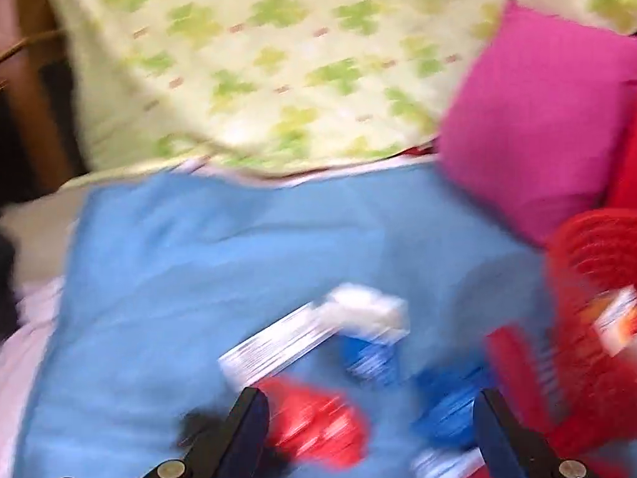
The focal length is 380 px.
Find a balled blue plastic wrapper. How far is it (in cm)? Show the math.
Pixel: (447, 390)
Endpoints: (454, 447), (455, 360)
Apparent size = sqrt((455 - 454)**2 + (447 - 360)**2) = 87 px
True size ~ 6.9 cm
Depth = focal length * true size / apparent size = 380 * 6.9 / 87 = 30.1 cm
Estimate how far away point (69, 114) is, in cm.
66.7
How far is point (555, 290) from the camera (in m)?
0.274
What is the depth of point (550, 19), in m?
0.462
